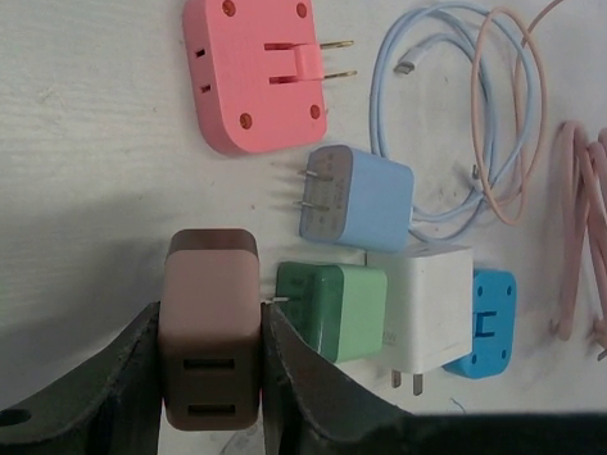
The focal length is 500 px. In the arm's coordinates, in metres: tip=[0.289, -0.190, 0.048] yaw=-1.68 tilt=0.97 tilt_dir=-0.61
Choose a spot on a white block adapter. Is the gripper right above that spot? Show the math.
White block adapter: at (427, 327)
Going straight down, the gripper lands at: (154, 292)
Gap right in the picture ≈ 0.125 m
Gap up in the picture ≈ -0.024 m
Picture right, in the arm's axes = (cos(yaw), sin(yaw)) = (cos(-1.68), sin(-1.68)) = (-0.109, -0.994)
Picture up, in the arm's axes = (-sin(yaw), cos(yaw)) = (0.994, -0.109)
Move = gap right × picture right + gap up × picture up = 0.125 × (-0.109, -0.994) + (-0.024) × (0.994, -0.109) = (-0.037, -0.122) m
New position = tip + move = (0.289, -0.190) + (-0.037, -0.122) = (0.252, -0.312) m
Distance to move = √((-0.037)² + (-0.122)²) = 0.127 m
Lined up (within 0.02 m)? 0.127 ≥ 0.02, so no
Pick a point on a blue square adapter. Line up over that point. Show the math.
Blue square adapter: at (358, 192)
Going straight down, the gripper lands at: (154, 292)
Gap right in the picture ≈ 0.078 m
Gap up in the picture ≈ 0.038 m
Picture right, in the arm's axes = (cos(yaw), sin(yaw)) = (cos(-1.68), sin(-1.68)) = (-0.109, -0.994)
Picture up, in the arm's axes = (-sin(yaw), cos(yaw)) = (0.994, -0.109)
Move = gap right × picture right + gap up × picture up = 0.078 × (-0.109, -0.994) + 0.038 × (0.994, -0.109) = (0.029, -0.082) m
New position = tip + move = (0.289, -0.190) + (0.029, -0.082) = (0.318, -0.272) m
Distance to move = √(0.029² + (-0.082)²) = 0.087 m
Lined up to begin with (within 0.02 m)? 0.087 ≥ 0.02, so no
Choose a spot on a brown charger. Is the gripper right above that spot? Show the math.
Brown charger: at (211, 301)
Going straight down, the gripper lands at: (154, 292)
Gap right in the picture ≈ -0.013 m, ignoring height (the point only appears right of the landing spot because of the viewpoint)
Gap up in the picture ≈ 0.007 m
Picture right, in the arm's axes = (cos(yaw), sin(yaw)) = (cos(-1.68), sin(-1.68)) = (-0.109, -0.994)
Picture up, in the arm's axes = (-sin(yaw), cos(yaw)) = (0.994, -0.109)
Move = gap right × picture right + gap up × picture up = -0.013 × (-0.109, -0.994) + 0.007 × (0.994, -0.109) = (0.008, 0.012) m
New position = tip + move = (0.289, -0.190) + (0.008, 0.012) = (0.297, -0.178) m
Distance to move = √(0.008² + 0.012²) = 0.014 m
Lined up (within 0.02 m)? 0.014 < 0.02, so yes
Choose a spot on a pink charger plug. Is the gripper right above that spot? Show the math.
Pink charger plug: at (253, 50)
Going straight down, the gripper lands at: (154, 292)
Gap right in the picture ≈ 0.031 m
Gap up in the picture ≈ 0.089 m
Picture right, in the arm's axes = (cos(yaw), sin(yaw)) = (cos(-1.68), sin(-1.68)) = (-0.109, -0.994)
Picture up, in the arm's axes = (-sin(yaw), cos(yaw)) = (0.994, -0.109)
Move = gap right × picture right + gap up × picture up = 0.031 × (-0.109, -0.994) + 0.089 × (0.994, -0.109) = (0.085, -0.041) m
New position = tip + move = (0.289, -0.190) + (0.085, -0.041) = (0.374, -0.231) m
Distance to move = √(0.085² + (-0.041)²) = 0.094 m
Lined up (within 0.02 m)? 0.094 ≥ 0.02, so no
